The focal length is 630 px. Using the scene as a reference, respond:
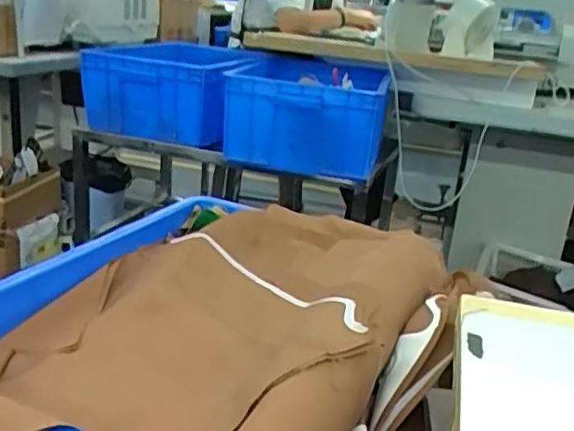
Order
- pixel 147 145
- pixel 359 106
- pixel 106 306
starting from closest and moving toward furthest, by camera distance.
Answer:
pixel 106 306, pixel 359 106, pixel 147 145

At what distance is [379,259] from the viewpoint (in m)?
0.741

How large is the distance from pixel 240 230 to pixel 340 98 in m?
0.686

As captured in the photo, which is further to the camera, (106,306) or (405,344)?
(106,306)

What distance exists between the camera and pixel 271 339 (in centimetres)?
62.2

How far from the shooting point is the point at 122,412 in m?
0.558

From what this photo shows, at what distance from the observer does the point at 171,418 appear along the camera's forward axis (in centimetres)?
53.8

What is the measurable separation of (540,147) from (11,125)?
73.48 inches

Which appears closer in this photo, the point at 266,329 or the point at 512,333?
the point at 512,333

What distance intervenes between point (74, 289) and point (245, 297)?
201 mm

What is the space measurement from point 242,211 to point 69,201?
161.5cm

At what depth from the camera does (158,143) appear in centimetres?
165.0

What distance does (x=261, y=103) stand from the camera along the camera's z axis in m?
1.456

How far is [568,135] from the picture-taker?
5.798 ft

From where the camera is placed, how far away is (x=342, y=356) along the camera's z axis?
1.677 feet

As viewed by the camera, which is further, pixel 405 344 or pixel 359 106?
pixel 359 106

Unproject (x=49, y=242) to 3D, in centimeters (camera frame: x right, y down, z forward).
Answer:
(-81.4, 9.2, 216.7)

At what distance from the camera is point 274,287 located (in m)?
0.730

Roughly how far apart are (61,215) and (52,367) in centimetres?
184.5

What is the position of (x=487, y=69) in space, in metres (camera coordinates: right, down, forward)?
(0.563, -0.411, 1.766)

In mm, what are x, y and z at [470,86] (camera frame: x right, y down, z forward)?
(542, -382, 1857)

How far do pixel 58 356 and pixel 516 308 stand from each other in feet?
1.418

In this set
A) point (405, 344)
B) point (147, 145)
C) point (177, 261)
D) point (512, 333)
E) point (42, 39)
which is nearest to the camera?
point (512, 333)
